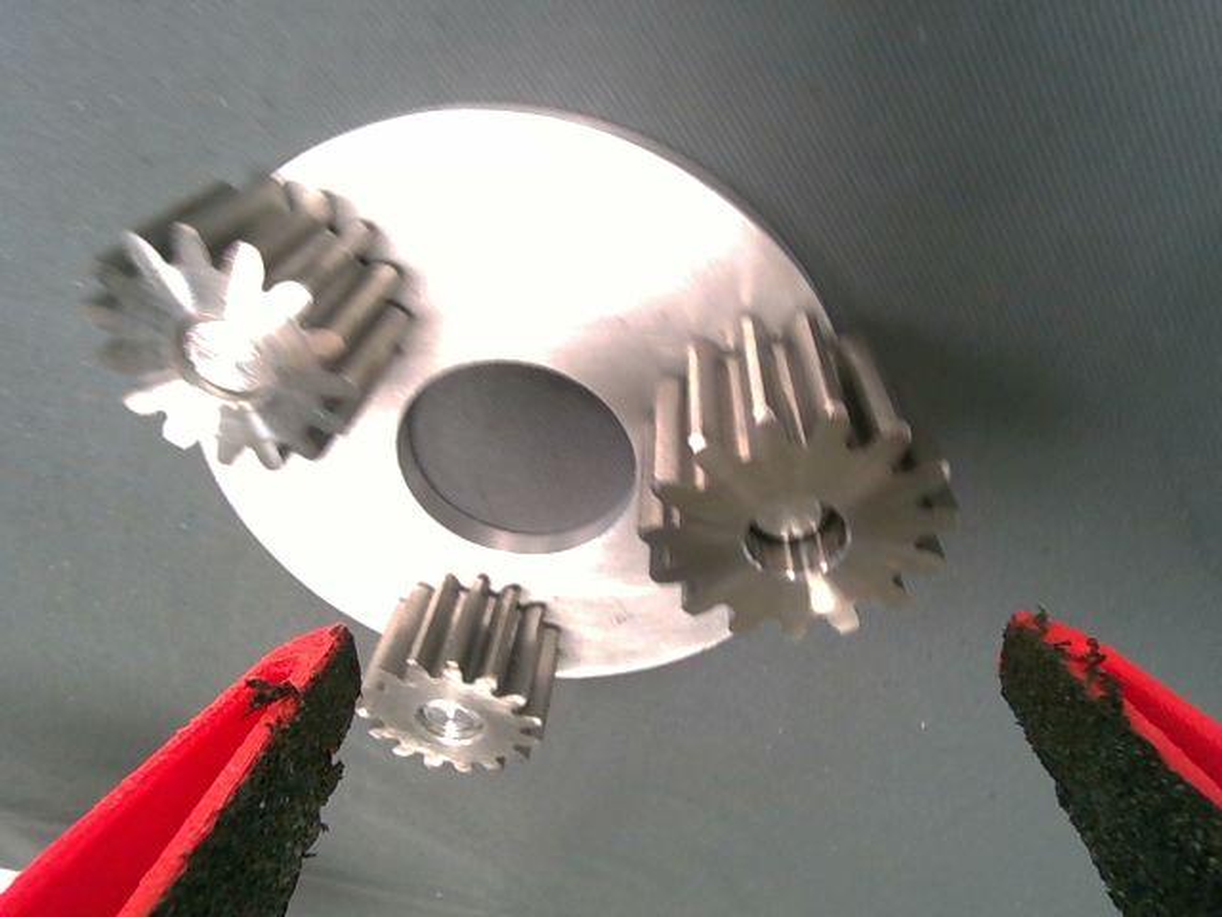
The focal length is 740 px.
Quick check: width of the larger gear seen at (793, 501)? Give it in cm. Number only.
4.7
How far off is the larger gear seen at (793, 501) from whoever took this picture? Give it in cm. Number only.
11.2
